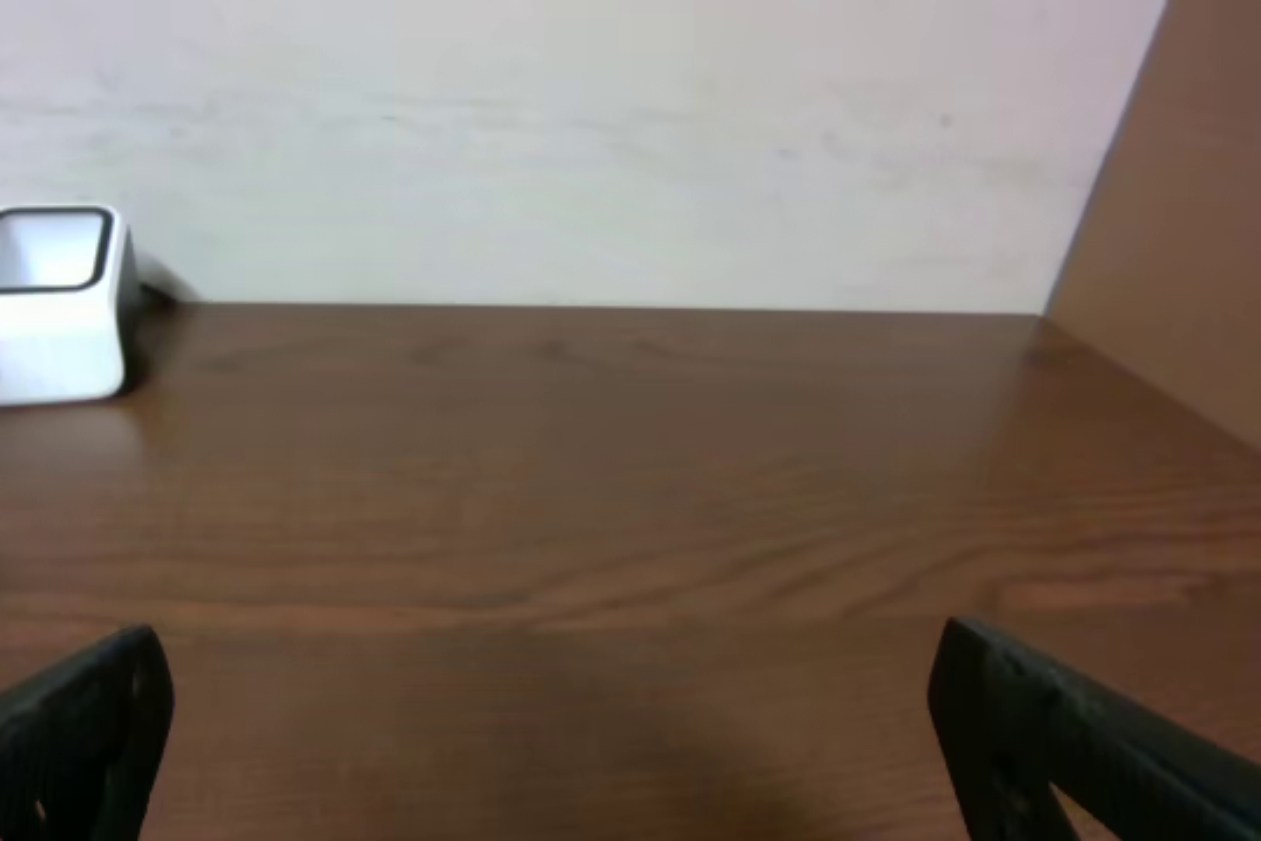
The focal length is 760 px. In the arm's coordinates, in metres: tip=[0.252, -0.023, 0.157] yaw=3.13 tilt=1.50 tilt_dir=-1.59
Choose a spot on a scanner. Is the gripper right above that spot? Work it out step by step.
Scanner: pixel (36, 304)
Going straight down, the gripper lands: below the image
Offset right in the image ~ -0.280 m
Offset up in the image ~ 0.332 m
Image right, in the arm's axes = (cos(yaw), sin(yaw)) = (cos(3.13), sin(3.13)) = (-1.000, 0.012)
Image up, in the arm's axes = (-sin(yaw), cos(yaw)) = (-0.012, -1.000)
Move = offset right * image right + offset up * image up = -0.280 * (-1.000, 0.012) + 0.332 * (-0.012, -1.000) = (0.276, -0.335) m
Target = tip + move = (0.252, -0.023) + (0.276, -0.335) = (0.528, -0.358) m
Length of the move = sqrt(0.276**2 + (-0.335)**2) = 0.434 m
Lined up (within 0.02 m)? 0.434 >= 0.02, so no
